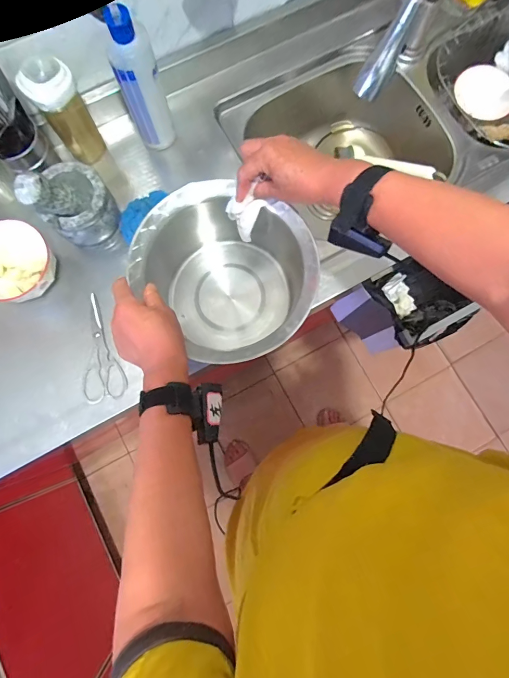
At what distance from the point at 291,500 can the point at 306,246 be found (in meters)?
0.311

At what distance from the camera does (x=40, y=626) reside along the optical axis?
761mm

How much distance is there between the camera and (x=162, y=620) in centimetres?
25.9

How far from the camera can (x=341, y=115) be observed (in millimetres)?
832

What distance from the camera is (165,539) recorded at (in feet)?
0.966

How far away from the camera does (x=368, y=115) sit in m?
0.795

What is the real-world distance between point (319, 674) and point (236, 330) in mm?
454

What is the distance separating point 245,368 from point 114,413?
2.441ft

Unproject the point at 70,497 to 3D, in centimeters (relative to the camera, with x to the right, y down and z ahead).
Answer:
(-53.0, 45.8, 104.4)

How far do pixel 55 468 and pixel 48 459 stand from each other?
0.122ft

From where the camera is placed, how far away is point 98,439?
1.280 metres

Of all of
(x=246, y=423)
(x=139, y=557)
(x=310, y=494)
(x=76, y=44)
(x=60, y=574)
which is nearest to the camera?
(x=139, y=557)

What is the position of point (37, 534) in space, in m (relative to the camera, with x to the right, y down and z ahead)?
(-0.531, 0.479, 0.888)

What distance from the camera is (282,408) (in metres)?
1.290

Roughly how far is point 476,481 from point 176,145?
669mm

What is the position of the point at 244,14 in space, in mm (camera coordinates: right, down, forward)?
(-17, -551, 616)

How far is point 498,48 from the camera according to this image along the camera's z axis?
0.742 m

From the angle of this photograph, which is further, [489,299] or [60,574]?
[60,574]

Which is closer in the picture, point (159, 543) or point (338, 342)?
point (159, 543)

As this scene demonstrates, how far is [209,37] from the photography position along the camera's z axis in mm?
618

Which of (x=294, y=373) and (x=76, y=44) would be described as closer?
(x=76, y=44)

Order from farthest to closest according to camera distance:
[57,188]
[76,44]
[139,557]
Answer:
[76,44] → [57,188] → [139,557]

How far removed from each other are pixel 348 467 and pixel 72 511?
37.90 inches
